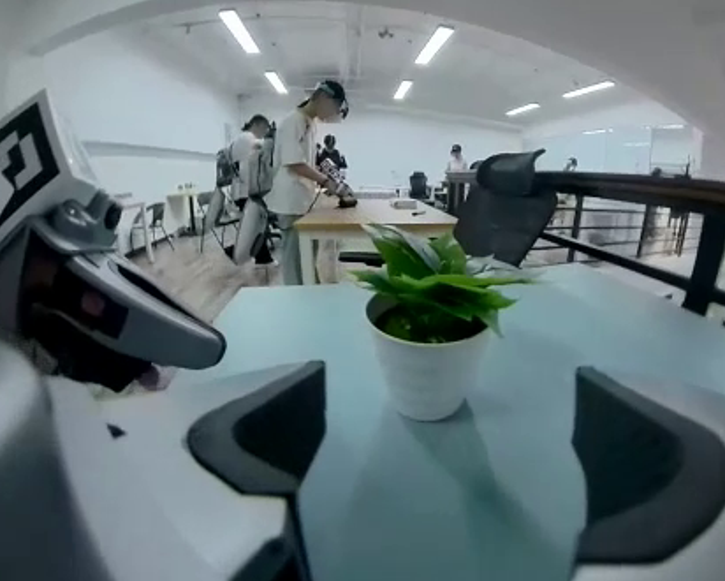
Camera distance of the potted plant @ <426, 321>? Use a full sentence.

The camera is separated from the potted plant @ <426, 321> by 21.4 centimeters.

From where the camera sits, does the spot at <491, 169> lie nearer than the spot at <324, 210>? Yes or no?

yes

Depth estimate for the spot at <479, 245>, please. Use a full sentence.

The estimated depth of the spot at <479, 245> from the camera is 85.2 centimeters.

